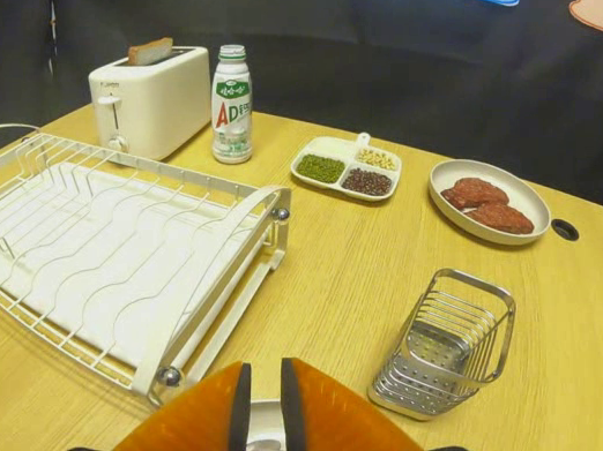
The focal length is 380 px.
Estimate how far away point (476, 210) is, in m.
0.459
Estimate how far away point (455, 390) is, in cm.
22.2
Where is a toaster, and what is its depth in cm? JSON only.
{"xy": [150, 99], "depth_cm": 47.2}
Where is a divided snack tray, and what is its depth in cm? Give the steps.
Pixel: (335, 148)
Edge pixels: (300, 148), (399, 177)
Size in the image = sqrt((399 - 300)^2 + (177 - 148)^2) = 103 px
Physical size ≈ 16.0 cm
Distance = focal length * physical size / size in the image = 380 * 16.0 / 103 = 59.0 cm
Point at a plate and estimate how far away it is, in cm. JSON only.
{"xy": [459, 168], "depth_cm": 55.1}
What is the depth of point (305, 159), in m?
0.557
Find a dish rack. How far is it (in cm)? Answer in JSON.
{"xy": [114, 246], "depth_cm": 37.5}
